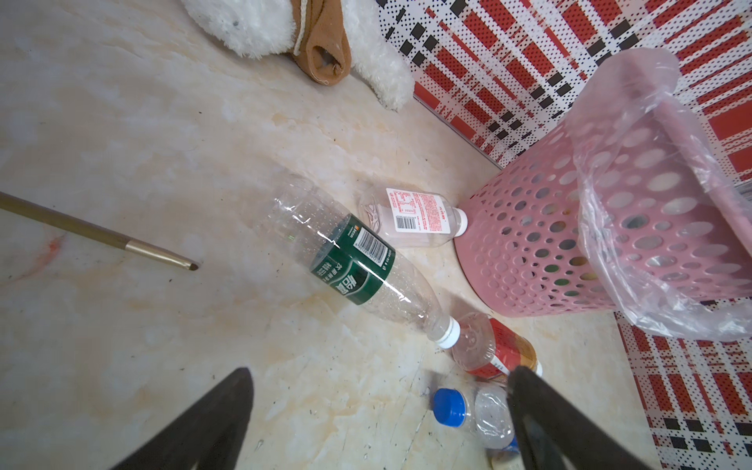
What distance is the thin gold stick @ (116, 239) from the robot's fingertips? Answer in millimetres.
210 millimetres.
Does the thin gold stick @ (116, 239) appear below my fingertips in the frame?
No.
